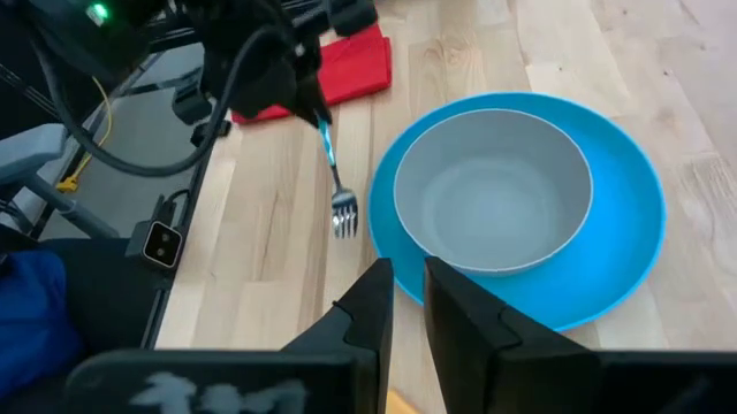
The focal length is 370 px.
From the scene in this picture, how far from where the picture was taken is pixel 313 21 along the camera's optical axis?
275 millimetres

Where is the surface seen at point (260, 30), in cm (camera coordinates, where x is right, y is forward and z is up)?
(-7.1, 23.8, 11.5)

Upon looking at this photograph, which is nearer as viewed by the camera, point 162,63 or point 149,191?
point 149,191

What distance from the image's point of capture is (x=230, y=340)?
0.361 m

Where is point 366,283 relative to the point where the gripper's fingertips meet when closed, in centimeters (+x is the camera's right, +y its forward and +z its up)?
(-1.1, -2.4, 0.1)

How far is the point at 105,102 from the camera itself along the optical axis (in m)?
2.249

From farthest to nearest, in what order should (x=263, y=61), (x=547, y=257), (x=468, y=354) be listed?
(x=547, y=257)
(x=263, y=61)
(x=468, y=354)

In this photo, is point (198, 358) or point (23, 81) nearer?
point (198, 358)

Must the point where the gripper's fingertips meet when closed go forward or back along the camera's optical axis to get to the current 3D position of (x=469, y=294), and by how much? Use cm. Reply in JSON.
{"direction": "back", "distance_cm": 3.0}

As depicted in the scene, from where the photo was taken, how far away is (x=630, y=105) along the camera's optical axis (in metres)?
0.386

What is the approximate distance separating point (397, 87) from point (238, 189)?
9.45 inches

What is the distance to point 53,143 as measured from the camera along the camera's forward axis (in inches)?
28.90

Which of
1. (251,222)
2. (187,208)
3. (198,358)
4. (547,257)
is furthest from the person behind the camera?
(187,208)

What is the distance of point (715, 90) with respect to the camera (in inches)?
14.55

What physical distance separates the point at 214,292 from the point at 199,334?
0.142ft

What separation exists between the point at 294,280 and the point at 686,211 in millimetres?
365

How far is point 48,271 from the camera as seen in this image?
0.710 meters

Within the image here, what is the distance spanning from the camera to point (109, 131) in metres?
2.110

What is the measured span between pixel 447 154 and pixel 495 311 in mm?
314

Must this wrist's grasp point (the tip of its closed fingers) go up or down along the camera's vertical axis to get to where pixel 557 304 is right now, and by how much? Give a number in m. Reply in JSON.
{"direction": "down", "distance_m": 0.057}

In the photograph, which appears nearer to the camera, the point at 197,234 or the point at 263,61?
the point at 263,61

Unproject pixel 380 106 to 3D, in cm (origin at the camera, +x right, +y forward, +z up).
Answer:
(1.3, 47.4, 13.1)

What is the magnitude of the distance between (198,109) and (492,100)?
11.35 inches

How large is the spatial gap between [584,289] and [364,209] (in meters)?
0.216

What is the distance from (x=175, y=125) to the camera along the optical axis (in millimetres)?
1978

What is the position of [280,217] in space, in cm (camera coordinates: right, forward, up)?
(-10.2, 42.4, -1.0)

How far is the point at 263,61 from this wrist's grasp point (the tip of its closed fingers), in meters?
0.184
